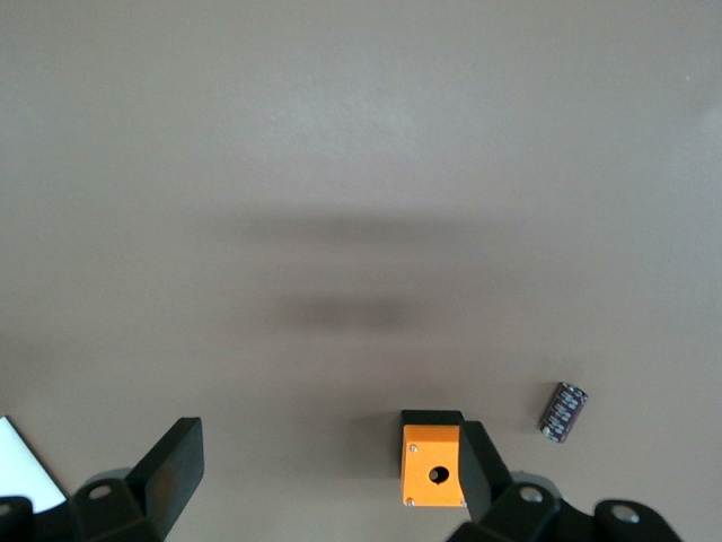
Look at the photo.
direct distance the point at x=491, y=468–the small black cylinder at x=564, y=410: 43 centimetres
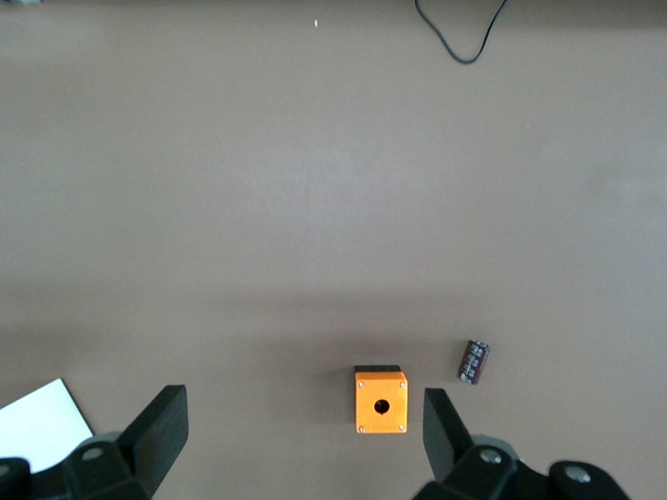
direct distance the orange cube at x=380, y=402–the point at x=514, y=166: 41 centimetres
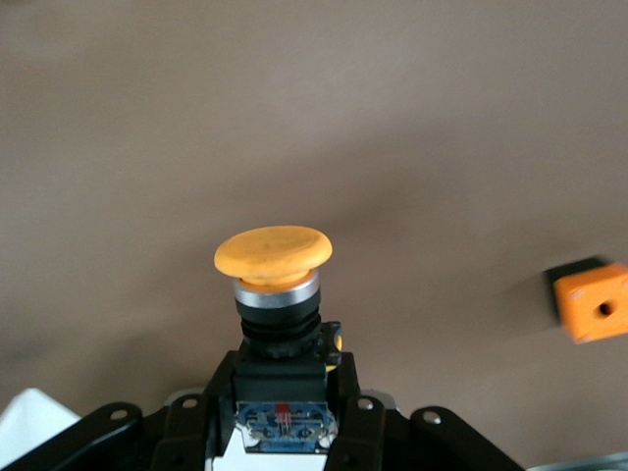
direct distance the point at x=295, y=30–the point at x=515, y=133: 29 centimetres
